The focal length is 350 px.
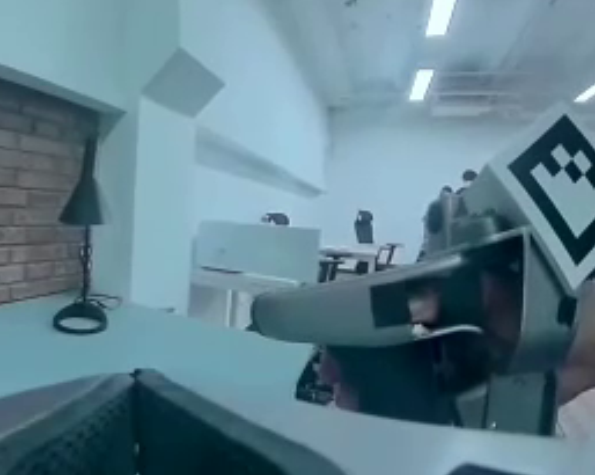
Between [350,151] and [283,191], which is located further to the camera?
[350,151]

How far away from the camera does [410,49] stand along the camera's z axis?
164.20 inches

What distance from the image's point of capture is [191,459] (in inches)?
3.16

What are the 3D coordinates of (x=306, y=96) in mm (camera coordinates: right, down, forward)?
(180, -1632, 4118)

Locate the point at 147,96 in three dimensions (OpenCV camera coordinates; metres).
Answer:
(-0.489, -0.496, 1.077)

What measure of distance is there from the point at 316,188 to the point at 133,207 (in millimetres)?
4013

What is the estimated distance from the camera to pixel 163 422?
8.8 cm

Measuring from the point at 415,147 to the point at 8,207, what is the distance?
223.22 inches

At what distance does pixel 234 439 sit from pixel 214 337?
868 millimetres

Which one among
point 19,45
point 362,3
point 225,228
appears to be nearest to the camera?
point 19,45

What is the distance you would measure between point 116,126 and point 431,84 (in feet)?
16.86

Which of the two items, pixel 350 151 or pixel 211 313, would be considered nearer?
pixel 211 313

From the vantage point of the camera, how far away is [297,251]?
1.65 metres

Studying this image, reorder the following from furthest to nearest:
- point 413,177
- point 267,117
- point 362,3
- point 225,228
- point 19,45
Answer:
1. point 413,177
2. point 362,3
3. point 267,117
4. point 225,228
5. point 19,45

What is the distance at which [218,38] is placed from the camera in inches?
50.27

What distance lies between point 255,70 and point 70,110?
1.70 metres

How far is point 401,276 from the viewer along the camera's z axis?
17.1 centimetres

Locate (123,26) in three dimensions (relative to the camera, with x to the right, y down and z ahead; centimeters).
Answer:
(-54.8, -75.3, 99.5)

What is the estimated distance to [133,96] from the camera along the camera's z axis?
1.03 metres

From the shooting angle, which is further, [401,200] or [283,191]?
[401,200]

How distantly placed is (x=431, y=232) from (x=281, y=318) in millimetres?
113

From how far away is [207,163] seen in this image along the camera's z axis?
6.743 ft

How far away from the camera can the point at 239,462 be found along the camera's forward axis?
0.07 metres
